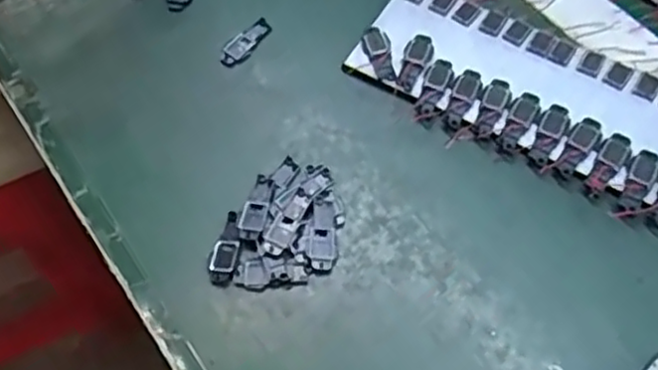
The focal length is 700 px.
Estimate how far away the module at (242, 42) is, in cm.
44.3
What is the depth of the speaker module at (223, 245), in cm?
37.2
